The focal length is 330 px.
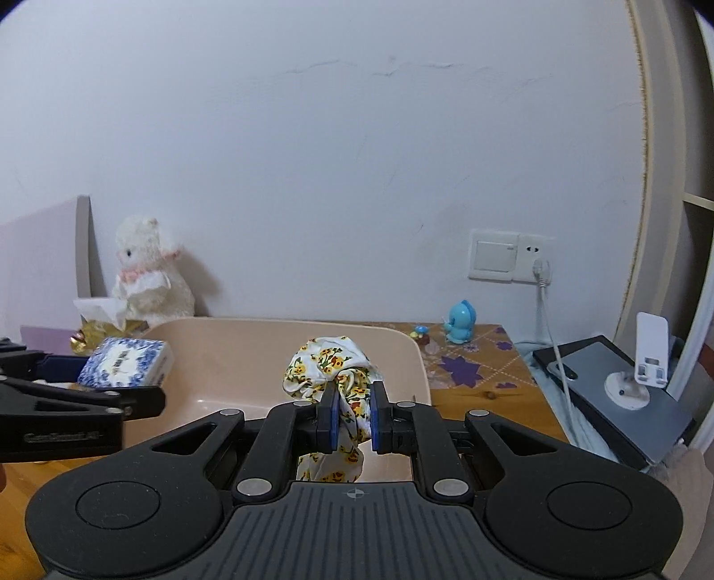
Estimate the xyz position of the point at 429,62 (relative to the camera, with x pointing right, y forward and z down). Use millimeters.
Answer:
(122, 417, -404)

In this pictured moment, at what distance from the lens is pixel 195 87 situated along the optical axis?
0.444m

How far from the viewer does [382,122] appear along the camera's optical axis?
469 millimetres

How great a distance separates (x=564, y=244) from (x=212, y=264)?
0.664 m

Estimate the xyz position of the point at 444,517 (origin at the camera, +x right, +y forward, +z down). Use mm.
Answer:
(16, 48, 35)

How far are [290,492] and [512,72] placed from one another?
0.627m

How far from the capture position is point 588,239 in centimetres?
51.6

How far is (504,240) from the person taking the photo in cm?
53.2

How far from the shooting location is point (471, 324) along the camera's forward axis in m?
0.512

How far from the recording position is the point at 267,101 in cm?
45.9

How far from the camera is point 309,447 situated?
9.4cm

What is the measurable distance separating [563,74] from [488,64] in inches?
5.89

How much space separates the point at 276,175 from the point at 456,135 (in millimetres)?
304

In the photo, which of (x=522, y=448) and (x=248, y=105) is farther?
(x=248, y=105)

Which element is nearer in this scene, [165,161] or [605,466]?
[605,466]

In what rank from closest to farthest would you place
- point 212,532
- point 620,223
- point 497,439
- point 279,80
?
point 212,532, point 497,439, point 279,80, point 620,223

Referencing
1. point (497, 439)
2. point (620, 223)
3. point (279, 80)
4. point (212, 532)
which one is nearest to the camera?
point (212, 532)

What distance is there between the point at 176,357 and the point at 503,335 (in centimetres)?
51.7

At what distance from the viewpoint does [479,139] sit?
0.467 metres

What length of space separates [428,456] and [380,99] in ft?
1.754

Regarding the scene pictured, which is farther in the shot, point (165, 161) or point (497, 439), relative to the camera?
point (165, 161)

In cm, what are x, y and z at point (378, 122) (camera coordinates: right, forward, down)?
(3.9, 46.9, -30.4)

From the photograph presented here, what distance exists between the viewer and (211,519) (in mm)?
46
